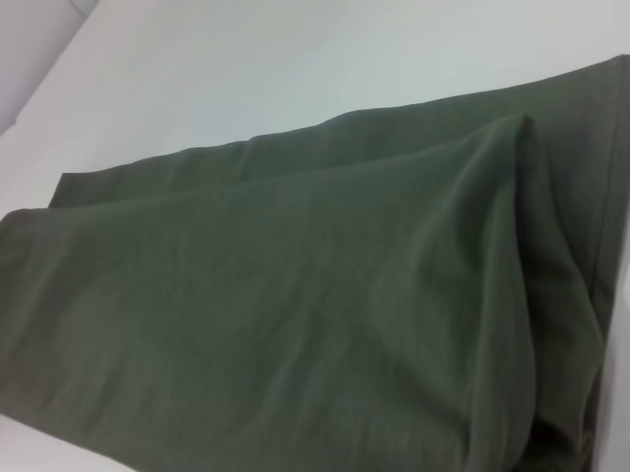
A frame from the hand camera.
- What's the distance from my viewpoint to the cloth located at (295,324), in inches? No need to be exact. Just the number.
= 12
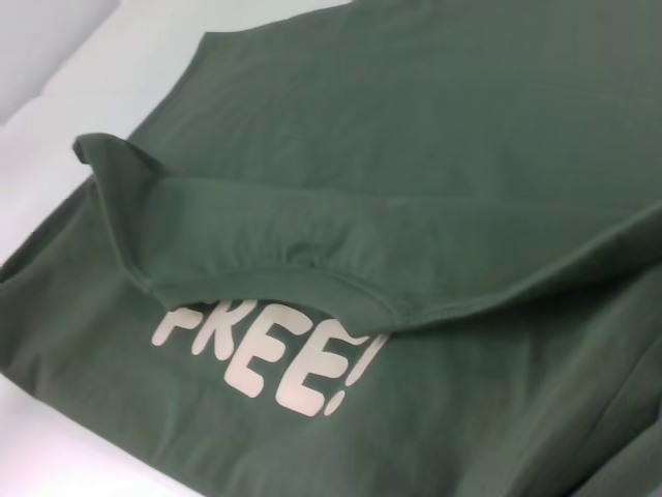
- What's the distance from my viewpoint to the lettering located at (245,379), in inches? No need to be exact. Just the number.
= 13
